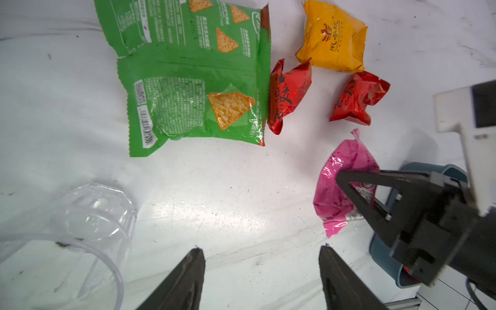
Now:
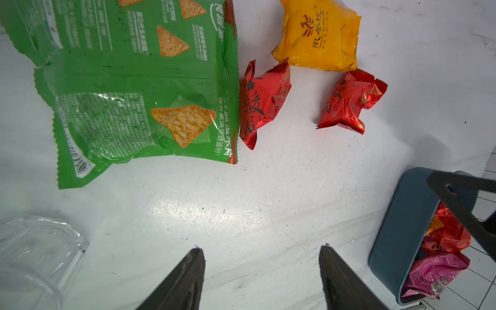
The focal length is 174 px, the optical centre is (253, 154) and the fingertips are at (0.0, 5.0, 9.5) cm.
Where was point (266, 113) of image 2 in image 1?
[293, 103]
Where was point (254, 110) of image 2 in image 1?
[283, 99]
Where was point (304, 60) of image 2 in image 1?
[322, 61]
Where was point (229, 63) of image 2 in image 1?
[263, 61]
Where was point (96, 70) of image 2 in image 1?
[174, 60]
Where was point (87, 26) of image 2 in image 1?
[169, 26]
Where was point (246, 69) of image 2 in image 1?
[275, 67]
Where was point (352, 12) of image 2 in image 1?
[361, 23]
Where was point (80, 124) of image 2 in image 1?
[156, 102]
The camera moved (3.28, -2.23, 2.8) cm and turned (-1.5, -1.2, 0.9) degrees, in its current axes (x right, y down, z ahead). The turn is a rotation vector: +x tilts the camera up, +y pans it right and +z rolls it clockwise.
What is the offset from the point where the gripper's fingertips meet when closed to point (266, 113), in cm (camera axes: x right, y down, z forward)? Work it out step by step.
Match in image 1: (293, 103)
Lens distortion: small
Corrected for the turn = (293, 103) rotated by (1.5, 1.2, -0.9) degrees = (296, 97)
Parallax in x = 296 - 266 = 30 px
Pixels from centre = 296 - 253 = 43 px
Depth = (focal length · move right - pixels from centre · move ahead) / parallax = (174 · 3.28 - 43 · 2.8) / 30 = (570.72 - 120.4) / 30 = 450.32 / 30 = 15.0 cm
Right of the camera ≈ 1.1 cm
Down from the camera ≈ -3.3 cm
From the fingertips = (right, down, depth) - fingertips = (1.1, -3.3, 15.0) - (0.0, 5.0, 9.5) = (1.1, -8.3, 5.5) cm
Between the fingers? no
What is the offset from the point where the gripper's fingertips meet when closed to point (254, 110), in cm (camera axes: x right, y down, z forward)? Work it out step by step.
Match in image 1: (283, 99)
Lens distortion: small
Corrected for the turn = (283, 99) rotated by (1.5, 1.2, -0.9) degrees = (286, 93)
Parallax in x = 286 - 254 = 32 px
Pixels from centre = 286 - 253 = 33 px
Depth = (focal length · move right - pixels from centre · move ahead) / parallax = (174 · 3.28 - 33 · 2.8) / 32 = (570.72 - 92.4) / 32 = 478.32 / 32 = 14.9 cm
Right of the camera ≈ 0.1 cm
Down from the camera ≈ -3.6 cm
From the fingertips = (right, down, depth) - fingertips = (0.1, -3.6, 14.9) - (0.0, 5.0, 9.5) = (0.1, -8.6, 5.4) cm
Between the fingers? no
